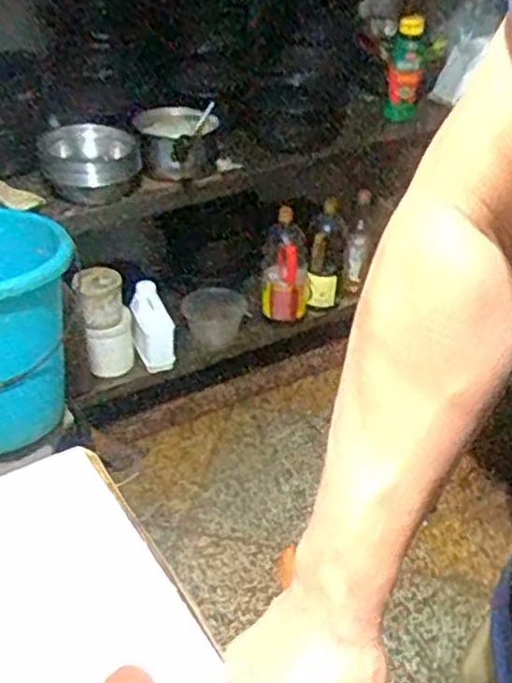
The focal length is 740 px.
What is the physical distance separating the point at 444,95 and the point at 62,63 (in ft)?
3.045

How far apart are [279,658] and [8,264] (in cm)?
84.1

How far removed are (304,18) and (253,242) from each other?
1.675 ft

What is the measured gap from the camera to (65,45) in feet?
5.380

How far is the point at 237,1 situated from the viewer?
4.989 feet

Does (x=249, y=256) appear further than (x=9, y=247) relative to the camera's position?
Yes

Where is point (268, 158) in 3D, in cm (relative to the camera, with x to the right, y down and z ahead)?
(2.9, -42.5, 182.3)

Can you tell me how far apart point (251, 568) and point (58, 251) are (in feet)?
2.594

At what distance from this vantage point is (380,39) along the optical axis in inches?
73.58

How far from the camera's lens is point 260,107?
5.763 feet

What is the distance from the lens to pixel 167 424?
190.9 centimetres

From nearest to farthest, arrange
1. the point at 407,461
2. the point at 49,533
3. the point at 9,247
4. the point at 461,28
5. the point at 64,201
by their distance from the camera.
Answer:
the point at 407,461 < the point at 49,533 < the point at 9,247 < the point at 64,201 < the point at 461,28

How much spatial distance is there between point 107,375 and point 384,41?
3.389 ft

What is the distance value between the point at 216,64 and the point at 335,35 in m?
0.305

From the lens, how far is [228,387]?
6.737ft

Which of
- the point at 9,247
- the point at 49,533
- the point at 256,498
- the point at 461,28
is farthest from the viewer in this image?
the point at 461,28

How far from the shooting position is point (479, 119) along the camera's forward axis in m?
0.355

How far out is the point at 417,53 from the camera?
1838mm

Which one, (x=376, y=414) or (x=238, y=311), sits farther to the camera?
(x=238, y=311)

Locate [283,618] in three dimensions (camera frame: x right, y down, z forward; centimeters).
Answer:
(1.6, 15.8, 40.9)

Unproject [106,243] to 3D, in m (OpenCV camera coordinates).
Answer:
(-0.326, -0.207, 1.649)

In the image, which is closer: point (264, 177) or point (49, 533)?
point (49, 533)

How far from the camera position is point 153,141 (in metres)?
1.547
